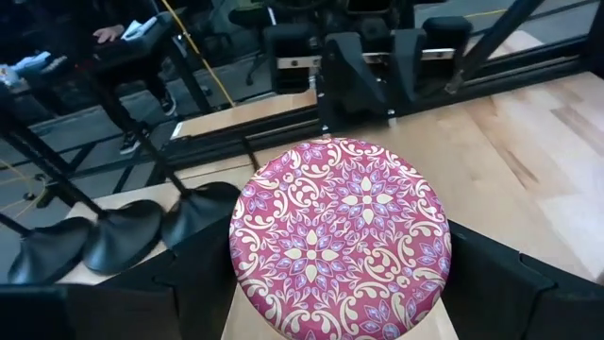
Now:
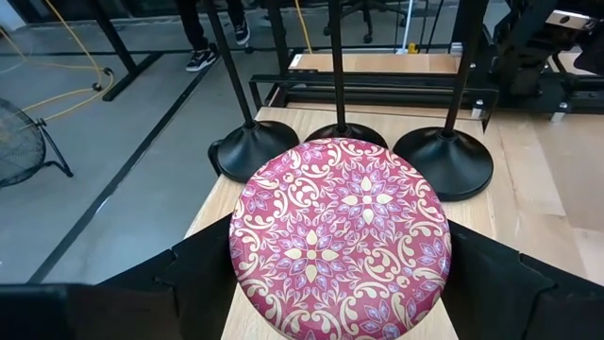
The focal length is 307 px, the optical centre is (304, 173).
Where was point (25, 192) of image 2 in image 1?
out of view
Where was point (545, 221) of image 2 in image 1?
hidden
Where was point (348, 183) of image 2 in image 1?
moved
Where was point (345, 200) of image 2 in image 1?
moved
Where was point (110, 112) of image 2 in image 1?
[45, 219]
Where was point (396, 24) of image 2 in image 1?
hidden
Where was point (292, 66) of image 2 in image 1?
[172, 136]
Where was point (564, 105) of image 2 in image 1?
[392, 111]
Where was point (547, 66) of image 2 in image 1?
[381, 79]
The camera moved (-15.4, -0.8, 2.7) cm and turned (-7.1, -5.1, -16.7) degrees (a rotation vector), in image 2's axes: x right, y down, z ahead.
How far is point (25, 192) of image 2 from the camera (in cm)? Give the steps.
Match in image 1: out of view, so can't triangulate
Estimated depth ≈ 176.8 cm
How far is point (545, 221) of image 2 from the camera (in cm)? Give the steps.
Match in image 1: hidden, so can't triangulate
Estimated depth ≈ 34.0 cm
